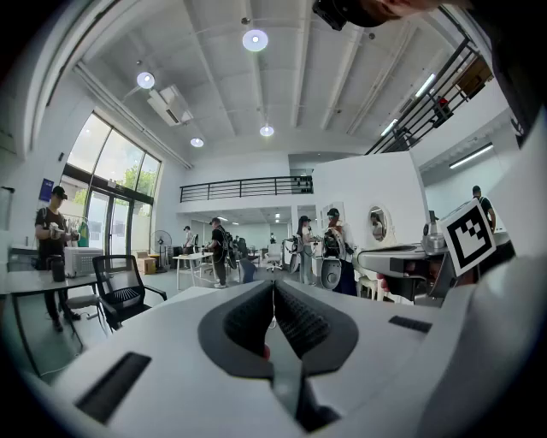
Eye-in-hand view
The camera sees the spot at (x=201, y=233) at a depth of 26 ft.
Measured from the camera, the spot at (x=248, y=112) sits behind the spot at (x=358, y=168) by 8 ft.
The camera depth at the spot at (x=351, y=144) is 21 ft.
From the viewpoint of this photo, the spot at (x=356, y=150) is 20 ft away.
